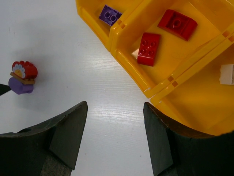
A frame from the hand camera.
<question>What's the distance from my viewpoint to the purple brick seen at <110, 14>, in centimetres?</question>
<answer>29.0 cm</answer>
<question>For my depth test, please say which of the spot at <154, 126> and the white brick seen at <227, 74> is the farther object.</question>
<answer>the white brick seen at <227, 74></answer>
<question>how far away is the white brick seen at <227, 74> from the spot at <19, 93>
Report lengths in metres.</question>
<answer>0.488 m</answer>
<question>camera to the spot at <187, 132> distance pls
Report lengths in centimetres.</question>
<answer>7.3 cm</answer>
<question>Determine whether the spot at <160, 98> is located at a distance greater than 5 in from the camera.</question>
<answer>yes</answer>
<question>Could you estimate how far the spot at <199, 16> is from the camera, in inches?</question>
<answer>9.9 in</answer>
